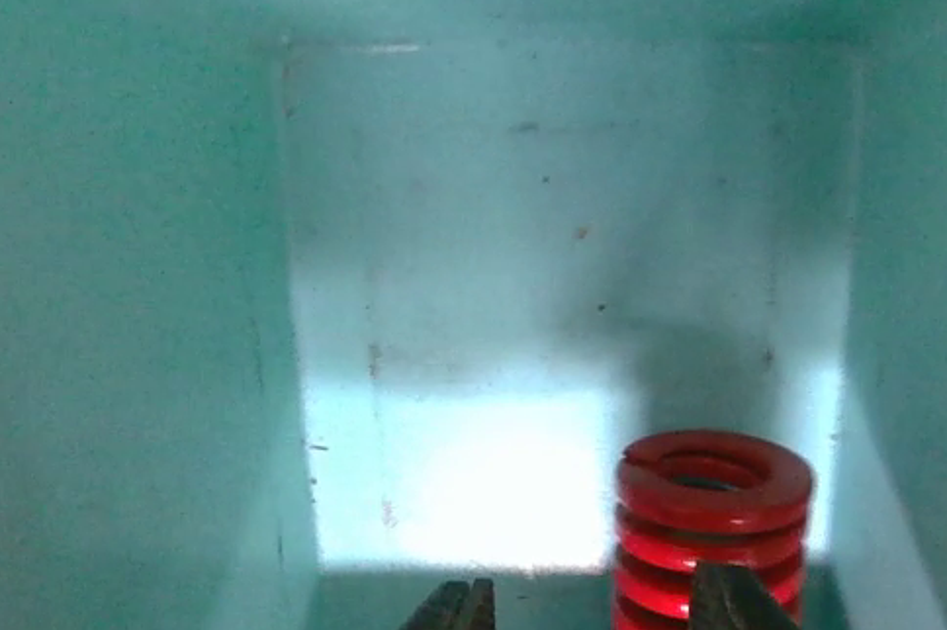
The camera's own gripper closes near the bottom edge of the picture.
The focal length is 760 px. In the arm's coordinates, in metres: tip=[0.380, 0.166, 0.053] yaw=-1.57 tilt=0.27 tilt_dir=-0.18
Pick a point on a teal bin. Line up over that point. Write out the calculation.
Teal bin: at (132, 468)
Going straight down, the gripper lands at: (573, 492)
Error right in the image ≈ -0.049 m
Error up in the image ≈ 0.022 m
Image right, in the arm's axes = (cos(yaw), sin(yaw)) = (cos(-1.57), sin(-1.57)) = (0.001, -1.000)
Image up, in the arm's axes = (-sin(yaw), cos(yaw)) = (1.000, 0.001)
Move = error right × image right + error up × image up = -0.049 × (0.001, -1.000) + 0.022 × (1.000, 0.001) = (0.022, 0.049) m
Goal = tip + move = (0.380, 0.166) + (0.022, 0.049) = (0.402, 0.215) m
Length of the move = √(0.022² + 0.049²) = 0.054 m
Lined up before moving (within 0.02 m)? 0.054 ≥ 0.02, so no
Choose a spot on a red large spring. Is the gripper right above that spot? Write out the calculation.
Red large spring: at (715, 505)
Going straight down, the gripper lands at: (573, 492)
Error right in the image ≈ 0.019 m
Error up in the image ≈ 0.008 m
Image right, in the arm's axes = (cos(yaw), sin(yaw)) = (cos(-1.57), sin(-1.57)) = (0.001, -1.000)
Image up, in the arm's axes = (-sin(yaw), cos(yaw)) = (1.000, 0.001)
Move = error right × image right + error up × image up = 0.019 × (0.001, -1.000) + 0.008 × (1.000, 0.001) = (0.008, -0.019) m
Goal = tip + move = (0.380, 0.166) + (0.008, -0.019) = (0.388, 0.147) m
Length of the move = √(0.008² + (-0.019)²) = 0.021 m
Lined up (within 0.02 m)? 0.021 ≥ 0.02, so no
